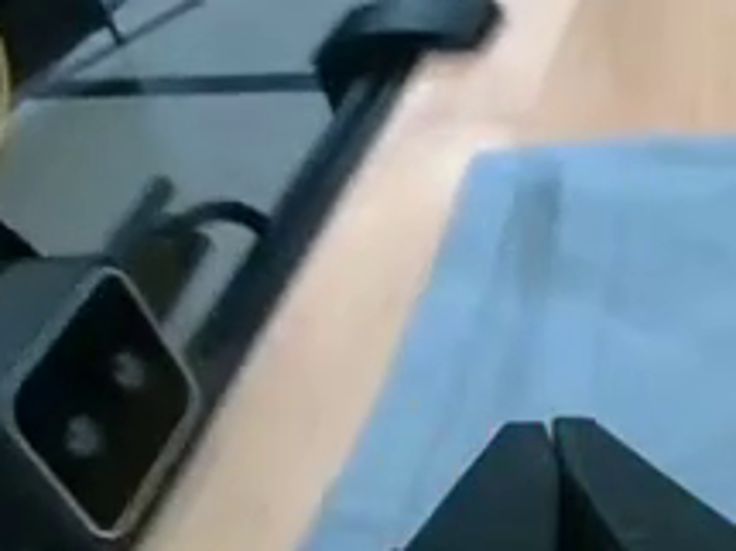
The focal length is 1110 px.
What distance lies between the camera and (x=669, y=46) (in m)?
0.314

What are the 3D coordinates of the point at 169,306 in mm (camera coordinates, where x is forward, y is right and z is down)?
(254, -44, 7)

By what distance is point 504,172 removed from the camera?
0.846 ft

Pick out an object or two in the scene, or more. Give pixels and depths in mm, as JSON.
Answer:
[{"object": "cloth", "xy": [710, 395], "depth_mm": 200}]

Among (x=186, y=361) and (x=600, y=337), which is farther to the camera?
(x=186, y=361)

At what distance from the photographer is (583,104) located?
0.303m

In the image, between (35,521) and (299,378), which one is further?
(299,378)

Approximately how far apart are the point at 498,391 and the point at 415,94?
140 millimetres

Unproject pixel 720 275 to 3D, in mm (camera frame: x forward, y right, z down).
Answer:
(220, 71, 0)

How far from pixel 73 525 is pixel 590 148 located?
0.453ft

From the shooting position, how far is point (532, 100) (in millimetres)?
312

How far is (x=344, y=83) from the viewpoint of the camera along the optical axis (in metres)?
0.363

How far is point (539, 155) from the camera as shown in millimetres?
259

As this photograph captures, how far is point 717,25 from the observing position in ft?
1.033

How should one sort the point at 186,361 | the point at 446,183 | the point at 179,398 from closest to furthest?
the point at 179,398 → the point at 186,361 → the point at 446,183

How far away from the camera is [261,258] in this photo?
29.0 cm

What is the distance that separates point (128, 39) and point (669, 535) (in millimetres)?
2338

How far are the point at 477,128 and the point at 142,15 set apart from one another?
2.176 m
